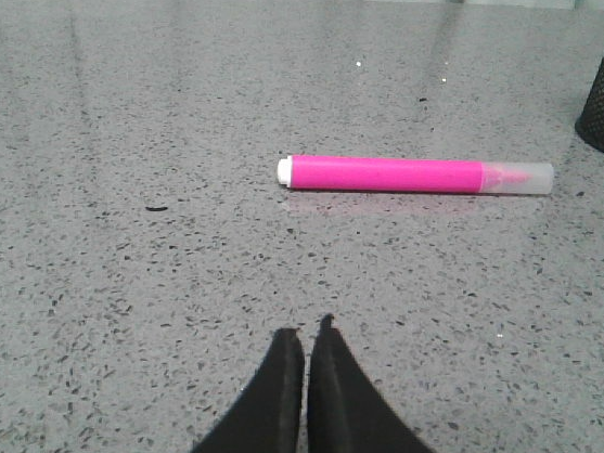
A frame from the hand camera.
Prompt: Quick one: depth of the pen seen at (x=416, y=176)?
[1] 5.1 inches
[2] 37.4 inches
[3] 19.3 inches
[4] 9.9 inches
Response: 4

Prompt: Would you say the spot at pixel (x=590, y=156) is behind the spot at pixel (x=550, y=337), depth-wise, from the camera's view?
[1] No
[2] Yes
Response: 2

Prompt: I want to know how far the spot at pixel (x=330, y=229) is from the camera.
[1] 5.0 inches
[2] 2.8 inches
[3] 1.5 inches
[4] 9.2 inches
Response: 4

